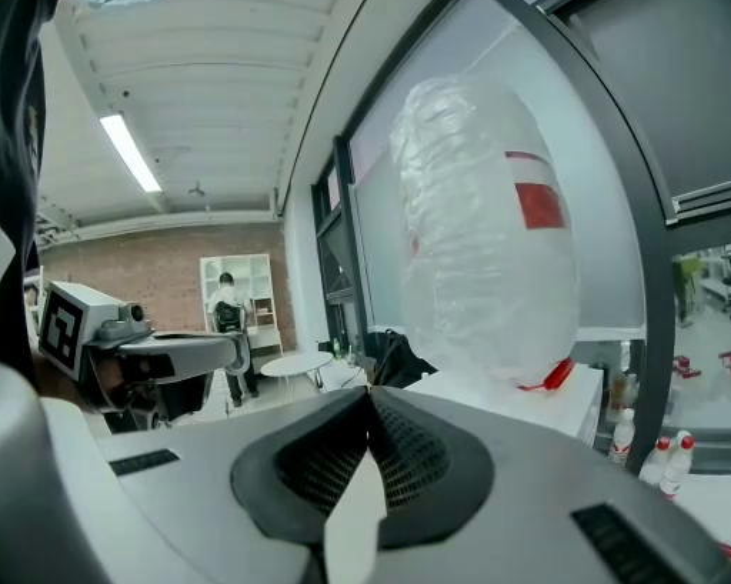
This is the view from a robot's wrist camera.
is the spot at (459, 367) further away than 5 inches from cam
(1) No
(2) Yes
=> (2)
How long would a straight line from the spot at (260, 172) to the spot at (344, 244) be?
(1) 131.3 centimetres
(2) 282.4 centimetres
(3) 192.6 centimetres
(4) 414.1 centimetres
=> (3)
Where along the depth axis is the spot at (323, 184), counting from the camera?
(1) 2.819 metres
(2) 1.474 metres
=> (1)
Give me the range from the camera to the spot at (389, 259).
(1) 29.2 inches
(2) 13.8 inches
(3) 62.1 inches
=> (3)
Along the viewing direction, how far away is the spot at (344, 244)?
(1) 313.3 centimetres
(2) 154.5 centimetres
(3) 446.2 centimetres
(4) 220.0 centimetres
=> (4)
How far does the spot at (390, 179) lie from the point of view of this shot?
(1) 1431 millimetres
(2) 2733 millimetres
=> (1)
